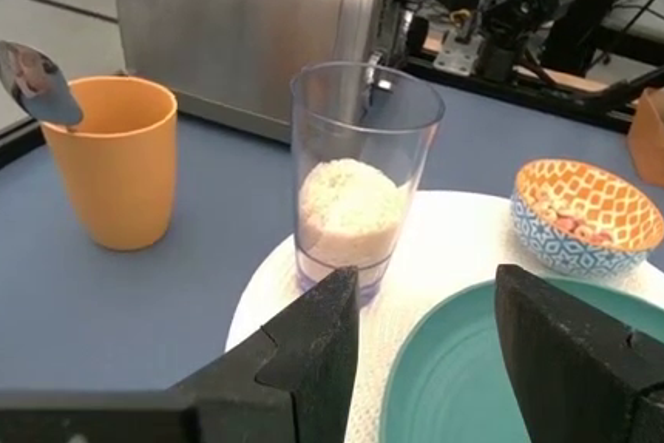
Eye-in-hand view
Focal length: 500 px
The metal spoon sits 24 centimeters from the gripper's fingertips.
